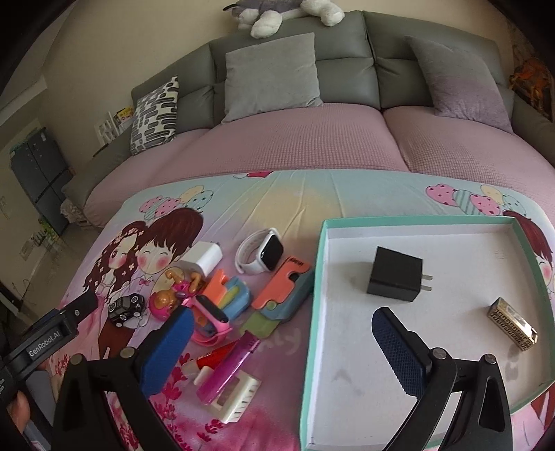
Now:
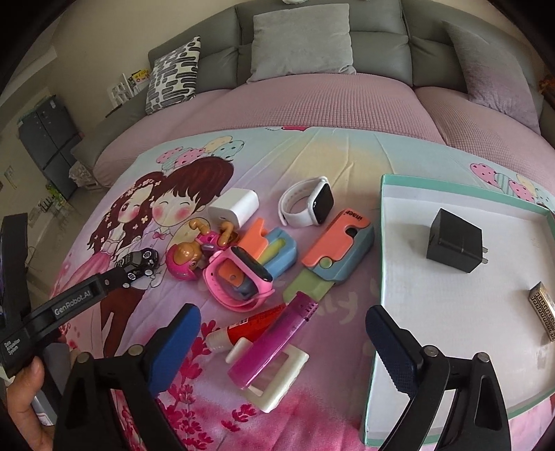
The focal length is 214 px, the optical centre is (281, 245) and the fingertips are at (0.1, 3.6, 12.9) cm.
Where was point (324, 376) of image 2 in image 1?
[275, 397]
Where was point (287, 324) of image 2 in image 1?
[236, 356]
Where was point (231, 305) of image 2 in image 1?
[200, 341]
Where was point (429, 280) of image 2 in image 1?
[368, 313]
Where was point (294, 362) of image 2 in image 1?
[243, 384]
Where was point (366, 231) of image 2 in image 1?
[307, 275]
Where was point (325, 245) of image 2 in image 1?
[270, 290]
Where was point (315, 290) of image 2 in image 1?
[263, 328]
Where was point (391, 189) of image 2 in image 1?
[334, 231]
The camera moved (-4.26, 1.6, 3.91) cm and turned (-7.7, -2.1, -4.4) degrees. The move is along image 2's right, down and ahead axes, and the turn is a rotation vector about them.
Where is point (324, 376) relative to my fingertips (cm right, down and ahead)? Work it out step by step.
Match in image 1: (275, 397)
Lens distortion: too large to triangulate
Depth by eye ≈ 13.8 cm
Right of the camera ≈ 3.3 cm
Down from the camera ≈ 10.0 cm
Offset = (right, down, depth) - fingertips = (3.3, 10.0, 13.8) - (0.1, 3.6, 12.9) = (3.2, 6.4, 0.9) cm
If I closed now, would that point be between the fingertips? no
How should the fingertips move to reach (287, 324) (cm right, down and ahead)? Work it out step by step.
Match in image 1: (236, 356)
Lens distortion: too large to triangulate
Depth by eye ≈ 13.6 cm
Right of the camera ≈ 0.4 cm
Down from the camera ≈ 5.3 cm
Offset = (right, down, depth) - fingertips = (0.4, 5.3, 13.6) - (0.1, 3.6, 12.9) = (0.3, 1.7, 0.7) cm
If I closed now, would that point be between the fingertips? maybe
